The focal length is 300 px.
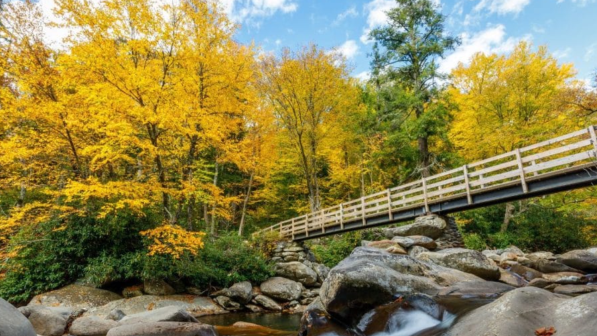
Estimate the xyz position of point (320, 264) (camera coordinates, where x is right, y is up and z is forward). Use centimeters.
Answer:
(109, -471, 1468)

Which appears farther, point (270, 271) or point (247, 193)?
point (247, 193)

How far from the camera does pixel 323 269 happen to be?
1406 centimetres

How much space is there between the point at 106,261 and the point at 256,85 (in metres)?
11.3

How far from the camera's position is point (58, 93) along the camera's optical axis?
378 inches

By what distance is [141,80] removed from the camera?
901 cm

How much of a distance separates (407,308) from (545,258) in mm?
10516

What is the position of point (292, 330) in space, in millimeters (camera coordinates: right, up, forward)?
(-142, -3987, 7377)

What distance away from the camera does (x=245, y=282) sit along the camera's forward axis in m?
11.8

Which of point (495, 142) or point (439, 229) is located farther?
point (495, 142)

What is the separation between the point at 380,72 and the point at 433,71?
3.28 metres

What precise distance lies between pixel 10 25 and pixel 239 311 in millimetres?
11628

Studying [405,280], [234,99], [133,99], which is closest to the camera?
[405,280]

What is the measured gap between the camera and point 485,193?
9.94 m

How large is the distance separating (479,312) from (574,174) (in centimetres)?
664

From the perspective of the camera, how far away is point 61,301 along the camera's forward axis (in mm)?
9190

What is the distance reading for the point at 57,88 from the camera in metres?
9.71

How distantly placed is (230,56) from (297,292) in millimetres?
9449

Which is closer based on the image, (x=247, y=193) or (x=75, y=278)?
(x=75, y=278)

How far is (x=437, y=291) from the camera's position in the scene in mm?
5722

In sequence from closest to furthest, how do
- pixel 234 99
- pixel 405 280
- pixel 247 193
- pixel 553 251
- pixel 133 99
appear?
pixel 405 280 → pixel 133 99 → pixel 234 99 → pixel 553 251 → pixel 247 193

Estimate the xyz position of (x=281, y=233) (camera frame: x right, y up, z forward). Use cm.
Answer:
(-97, -367, 1704)

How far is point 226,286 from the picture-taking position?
11.7m
